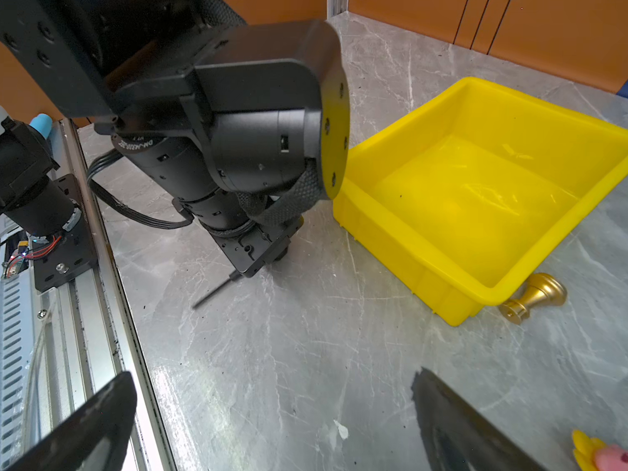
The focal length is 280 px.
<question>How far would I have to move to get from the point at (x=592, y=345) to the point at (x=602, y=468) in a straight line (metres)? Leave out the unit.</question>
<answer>0.102</answer>
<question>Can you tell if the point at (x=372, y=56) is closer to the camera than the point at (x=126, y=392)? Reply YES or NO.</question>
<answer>NO.</answer>
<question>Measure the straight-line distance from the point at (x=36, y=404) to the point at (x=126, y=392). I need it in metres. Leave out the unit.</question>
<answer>0.266</answer>
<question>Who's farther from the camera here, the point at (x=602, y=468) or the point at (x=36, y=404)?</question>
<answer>point at (x=36, y=404)</answer>
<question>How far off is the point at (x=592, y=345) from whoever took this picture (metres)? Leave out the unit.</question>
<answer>0.270</answer>
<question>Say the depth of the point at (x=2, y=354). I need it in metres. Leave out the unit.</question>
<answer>0.254</answer>
